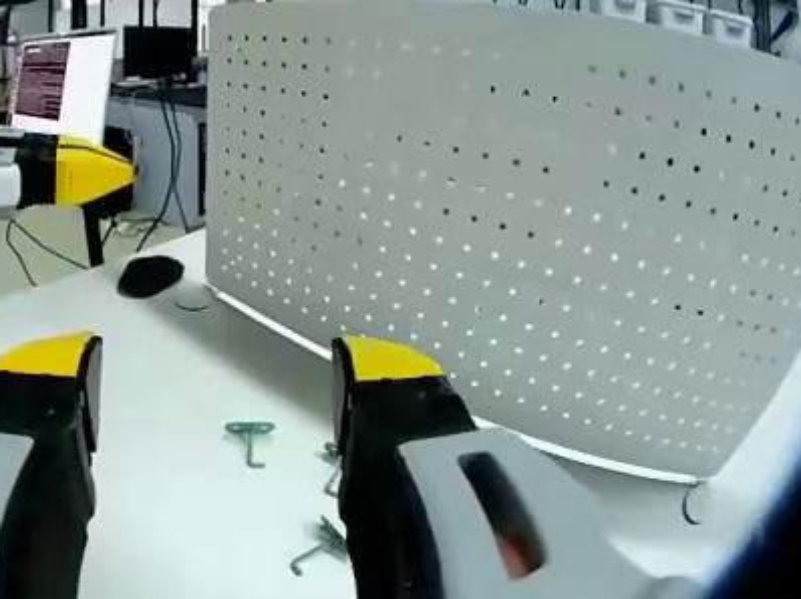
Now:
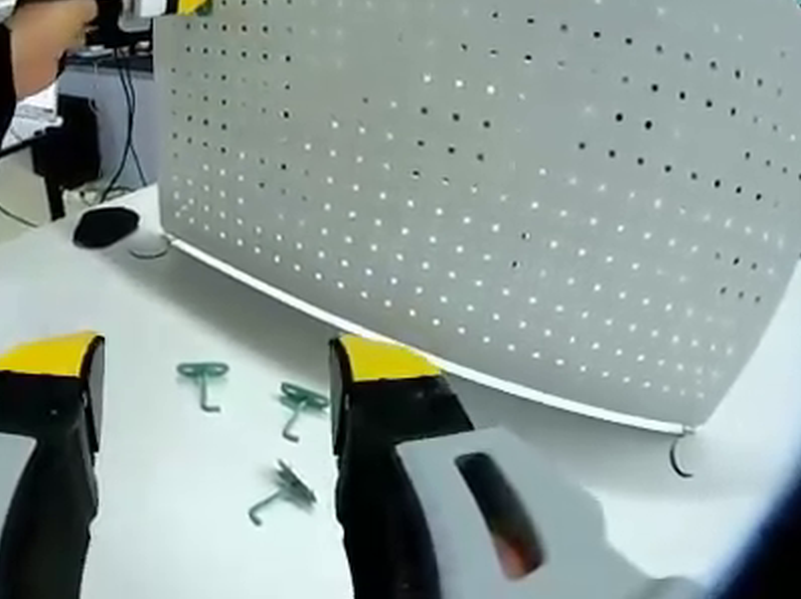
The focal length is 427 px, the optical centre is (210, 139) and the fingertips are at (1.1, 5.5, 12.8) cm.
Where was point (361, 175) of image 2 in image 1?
[388, 239]
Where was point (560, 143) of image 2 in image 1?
[578, 216]
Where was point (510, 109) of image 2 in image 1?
[531, 182]
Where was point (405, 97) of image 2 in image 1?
[434, 166]
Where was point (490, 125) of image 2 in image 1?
[511, 196]
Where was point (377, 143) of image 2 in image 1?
[404, 210]
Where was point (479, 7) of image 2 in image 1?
[500, 79]
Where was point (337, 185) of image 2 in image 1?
[365, 247]
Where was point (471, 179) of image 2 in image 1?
[493, 246]
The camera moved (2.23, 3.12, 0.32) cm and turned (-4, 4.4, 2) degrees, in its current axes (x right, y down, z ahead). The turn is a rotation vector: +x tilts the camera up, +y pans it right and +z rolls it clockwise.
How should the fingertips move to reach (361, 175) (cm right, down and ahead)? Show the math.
In image 1: (388, 239)
Lens distortion: too large to triangulate
Estimated depth ≈ 34.7 cm
Right of the camera ≈ 12.8 cm
Down from the camera ≈ 3.1 cm
From the fingertips = (right, down, depth) - fingertips = (12.8, 3.1, 34.7) - (1.1, 5.5, 12.8) = (11.7, -2.4, 21.9) cm
Is that point where the fingertips would close? no
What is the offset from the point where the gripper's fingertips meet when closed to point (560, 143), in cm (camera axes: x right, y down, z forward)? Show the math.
In image 1: (578, 216)
Lens distortion: too large to triangulate
Estimated depth ≈ 22.3 cm
Right of the camera ≈ 24.3 cm
Down from the camera ≈ 0.3 cm
From the fingertips = (right, down, depth) - fingertips = (24.3, 0.3, 22.3) - (1.1, 5.5, 12.8) = (23.2, -5.2, 9.5) cm
Is that point where the fingertips would close? no
